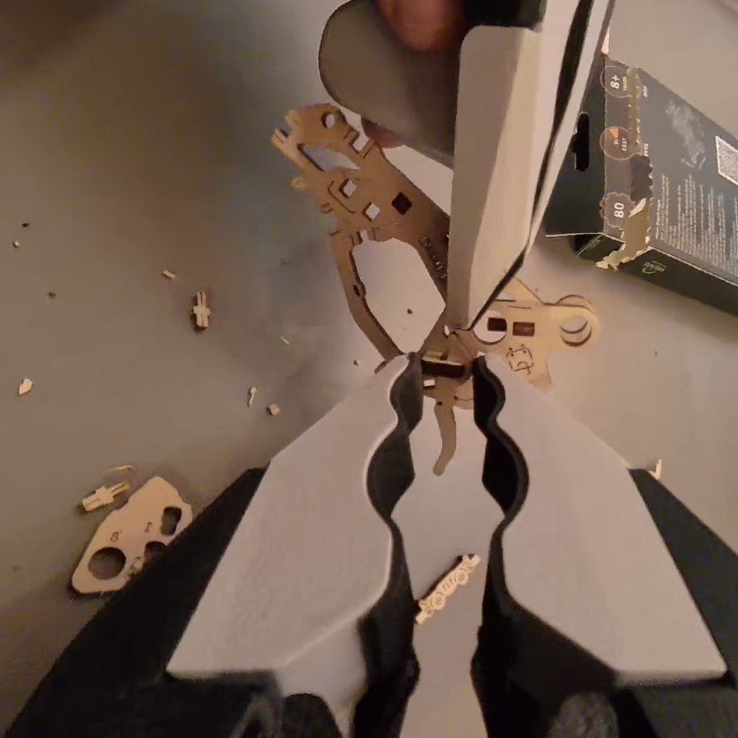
Guess how far the surface at column 262, row 261 is from the lens. Answer in mm. Digits only.
192
Quick one: depth of the surface at column 137, row 660, in mm? Digits only.
66
The surface at column 617, row 406 farther than the surface at column 450, row 162 by, in mm? Digits only.
84
I want the one farther from the camera, the surface at column 72, row 86 or the surface at column 4, row 578.
surface at column 72, row 86
Tell me the distance from the camera to the surface at column 215, row 593. Answer in mm. Digits only.
74
Distance of the surface at column 215, row 593 relative to the surface at column 617, row 406, in mm? Digits only.
221
